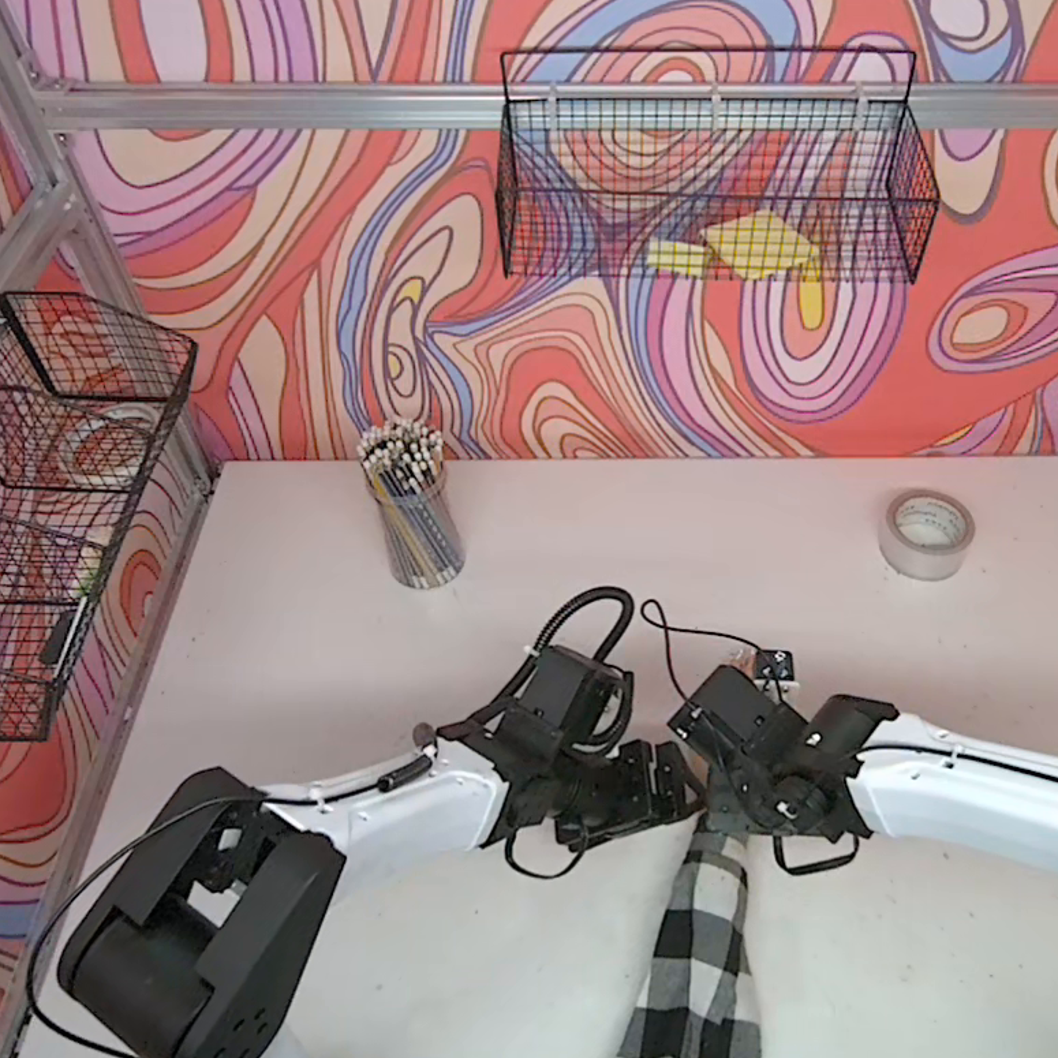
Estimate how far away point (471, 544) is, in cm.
115.4
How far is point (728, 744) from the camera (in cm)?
69.7
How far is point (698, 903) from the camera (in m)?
0.837
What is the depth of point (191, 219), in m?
1.012
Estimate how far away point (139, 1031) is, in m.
0.452
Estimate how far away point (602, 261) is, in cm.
106.8
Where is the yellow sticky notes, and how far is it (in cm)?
(758, 243), 92.6 cm
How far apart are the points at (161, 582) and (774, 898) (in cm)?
78.1
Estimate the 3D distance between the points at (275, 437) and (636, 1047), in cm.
82.8
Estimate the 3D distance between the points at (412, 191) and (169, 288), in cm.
29.6
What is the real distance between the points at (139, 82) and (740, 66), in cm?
54.4
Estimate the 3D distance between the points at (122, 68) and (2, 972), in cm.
80.8
